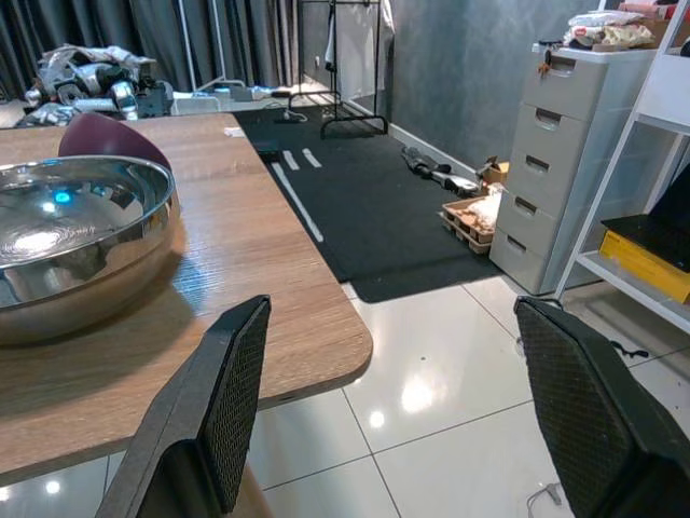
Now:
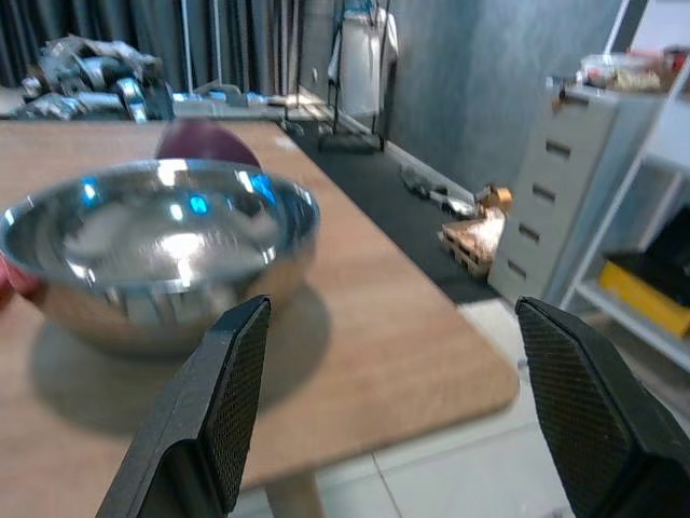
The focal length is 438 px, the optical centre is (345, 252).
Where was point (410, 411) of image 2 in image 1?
hidden
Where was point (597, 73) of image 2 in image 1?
[584, 33]
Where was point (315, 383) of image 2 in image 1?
[155, 362]
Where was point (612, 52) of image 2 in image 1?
[605, 10]
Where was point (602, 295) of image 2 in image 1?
[603, 265]
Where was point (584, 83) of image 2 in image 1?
[571, 44]
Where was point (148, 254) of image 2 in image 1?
[11, 248]
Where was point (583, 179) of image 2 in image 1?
[575, 145]
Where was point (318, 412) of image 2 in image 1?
[146, 390]
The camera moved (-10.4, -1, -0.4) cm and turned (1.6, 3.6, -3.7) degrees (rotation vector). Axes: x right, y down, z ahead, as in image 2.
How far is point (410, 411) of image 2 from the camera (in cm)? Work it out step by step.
Match in image 1: hidden, so can't triangulate
Depth ≈ 21.9 cm
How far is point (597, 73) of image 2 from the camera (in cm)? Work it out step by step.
Match in image 1: (584, 33)
Lens distortion: small
Corrected for the turn = (584, 33) rotated by (-1.6, -3.6, 3.7) degrees = (559, 69)
Shift in x = 559 - 597 = -38 px
Pixels from centre = 559 - 345 = 214 px
Depth = (focal length × move right - pixels from centre × move ahead) / shift = (438 × (-10.4) - 214 × (-0.4)) / (-38) = (-4555.2 - (-85.6)) / (-38) = -4469.6 / (-38) = 117.6 cm
